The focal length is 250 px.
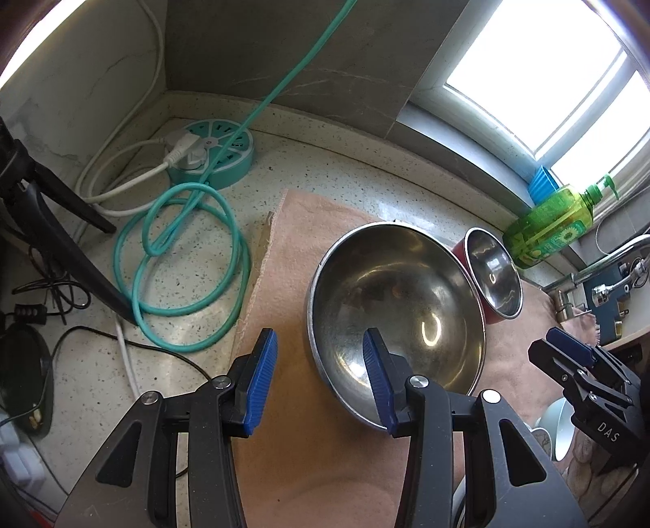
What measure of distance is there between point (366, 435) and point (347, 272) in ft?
0.445

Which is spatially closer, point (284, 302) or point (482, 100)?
point (284, 302)

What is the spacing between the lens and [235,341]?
168mm

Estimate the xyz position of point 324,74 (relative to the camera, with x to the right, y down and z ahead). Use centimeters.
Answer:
(0.6, -24.4, 24.4)

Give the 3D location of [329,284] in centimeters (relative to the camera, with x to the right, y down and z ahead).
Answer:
(0.5, 0.9, 14.4)

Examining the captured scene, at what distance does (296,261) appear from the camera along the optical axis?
20.8cm

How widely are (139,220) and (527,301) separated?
1.818 ft

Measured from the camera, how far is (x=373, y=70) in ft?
0.744

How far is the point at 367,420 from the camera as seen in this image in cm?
11.0

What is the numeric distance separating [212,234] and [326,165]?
183mm

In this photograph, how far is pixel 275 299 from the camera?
18.8 centimetres

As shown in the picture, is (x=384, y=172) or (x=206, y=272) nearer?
(x=206, y=272)

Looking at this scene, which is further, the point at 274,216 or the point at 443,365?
the point at 274,216

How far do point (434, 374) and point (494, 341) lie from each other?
167 mm

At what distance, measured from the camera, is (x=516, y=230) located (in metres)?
0.361

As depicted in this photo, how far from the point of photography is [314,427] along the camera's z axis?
16.1 centimetres

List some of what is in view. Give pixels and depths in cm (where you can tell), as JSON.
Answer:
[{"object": "pale bowl", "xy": [563, 431]}, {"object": "black tripod leg", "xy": [61, 240]}, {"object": "large steel bowl", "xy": [396, 309], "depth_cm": 16.1}, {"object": "teal power strip", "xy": [211, 154], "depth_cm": 24.2}, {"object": "pink towel", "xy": [309, 459], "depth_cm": 14.9}]

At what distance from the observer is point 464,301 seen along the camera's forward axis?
0.159 metres
